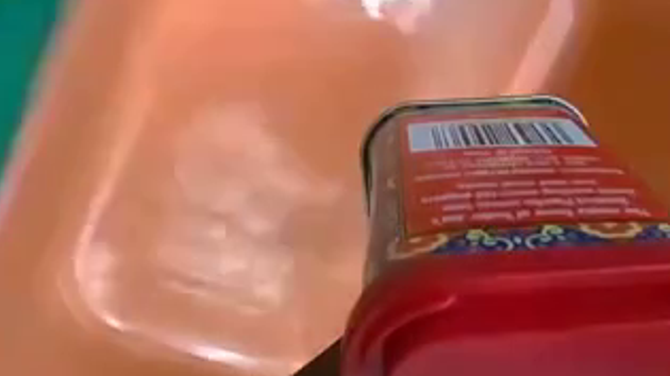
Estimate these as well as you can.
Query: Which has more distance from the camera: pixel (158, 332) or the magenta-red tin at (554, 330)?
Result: Pixel (158, 332).
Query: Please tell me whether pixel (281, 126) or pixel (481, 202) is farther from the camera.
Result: Pixel (281, 126).
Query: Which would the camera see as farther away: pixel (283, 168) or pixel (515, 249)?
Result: Pixel (283, 168).
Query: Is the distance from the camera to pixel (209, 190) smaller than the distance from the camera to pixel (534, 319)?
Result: No.
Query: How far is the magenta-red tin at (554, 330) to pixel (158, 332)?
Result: 194 mm.
